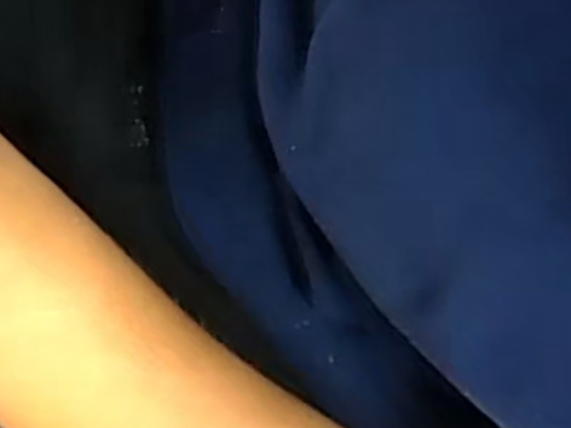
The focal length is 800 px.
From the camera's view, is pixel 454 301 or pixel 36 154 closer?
pixel 454 301

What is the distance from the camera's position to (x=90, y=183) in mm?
407

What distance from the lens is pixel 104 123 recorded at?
415mm

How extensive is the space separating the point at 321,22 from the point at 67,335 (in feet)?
0.596

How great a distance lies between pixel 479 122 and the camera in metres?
0.281

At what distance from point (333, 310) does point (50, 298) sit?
21.0 centimetres

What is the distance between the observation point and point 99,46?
41.6 cm

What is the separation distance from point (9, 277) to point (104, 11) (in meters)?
0.268

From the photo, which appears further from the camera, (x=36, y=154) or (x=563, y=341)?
(x=36, y=154)

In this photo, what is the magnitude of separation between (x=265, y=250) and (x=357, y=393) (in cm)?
7.2

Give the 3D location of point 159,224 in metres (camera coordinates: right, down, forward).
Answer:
(-0.064, 0.005, 0.405)

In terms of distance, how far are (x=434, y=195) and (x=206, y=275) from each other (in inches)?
5.68

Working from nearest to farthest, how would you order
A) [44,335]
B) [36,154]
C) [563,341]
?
[44,335] → [563,341] → [36,154]

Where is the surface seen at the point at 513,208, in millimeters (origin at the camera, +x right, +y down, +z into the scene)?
(67, -3, 273)

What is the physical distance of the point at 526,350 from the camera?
272 mm

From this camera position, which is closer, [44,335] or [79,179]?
[44,335]

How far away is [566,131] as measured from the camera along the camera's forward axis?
0.258 m

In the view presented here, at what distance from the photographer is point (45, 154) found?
0.405m

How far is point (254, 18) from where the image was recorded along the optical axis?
352 mm

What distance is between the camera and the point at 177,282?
1.290ft

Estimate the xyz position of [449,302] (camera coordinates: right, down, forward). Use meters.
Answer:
(0.051, 0.028, 0.288)

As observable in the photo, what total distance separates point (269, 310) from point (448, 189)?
12.9cm

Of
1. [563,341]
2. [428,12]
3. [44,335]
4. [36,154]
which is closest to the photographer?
[44,335]
